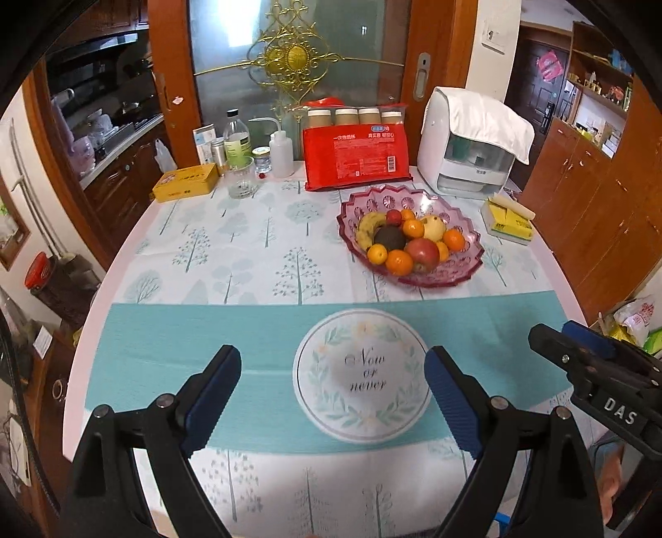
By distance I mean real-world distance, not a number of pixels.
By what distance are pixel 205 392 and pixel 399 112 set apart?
710mm

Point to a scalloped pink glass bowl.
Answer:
[464, 269]

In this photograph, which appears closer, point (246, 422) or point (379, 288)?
point (246, 422)

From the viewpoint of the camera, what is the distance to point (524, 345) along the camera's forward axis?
358mm

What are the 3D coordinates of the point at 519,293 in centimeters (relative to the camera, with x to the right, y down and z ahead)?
(40.5, 2.7, 43.1)

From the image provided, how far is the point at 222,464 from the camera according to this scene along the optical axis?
249 mm

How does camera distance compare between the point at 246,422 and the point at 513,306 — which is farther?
the point at 513,306

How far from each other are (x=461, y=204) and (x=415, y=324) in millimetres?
421

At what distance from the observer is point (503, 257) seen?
493mm

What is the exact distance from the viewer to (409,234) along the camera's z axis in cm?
43.2

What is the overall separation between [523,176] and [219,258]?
331.9 centimetres

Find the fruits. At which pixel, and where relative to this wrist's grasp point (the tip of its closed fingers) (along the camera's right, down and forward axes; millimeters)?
[411, 246], offset (141, -93, 285)

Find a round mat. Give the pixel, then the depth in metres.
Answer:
(360, 377), 0.336 metres

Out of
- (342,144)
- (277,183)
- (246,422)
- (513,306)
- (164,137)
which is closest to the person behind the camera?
(246,422)

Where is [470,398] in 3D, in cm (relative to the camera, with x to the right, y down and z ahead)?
(5.0, 4.1, 7.3)

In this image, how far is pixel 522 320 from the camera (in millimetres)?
391

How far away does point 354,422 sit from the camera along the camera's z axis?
11.69 inches

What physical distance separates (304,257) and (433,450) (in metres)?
0.39

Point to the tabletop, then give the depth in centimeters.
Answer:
(257, 248), 48.2 centimeters

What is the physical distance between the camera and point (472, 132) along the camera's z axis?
0.45 m

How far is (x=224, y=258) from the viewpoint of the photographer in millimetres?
464
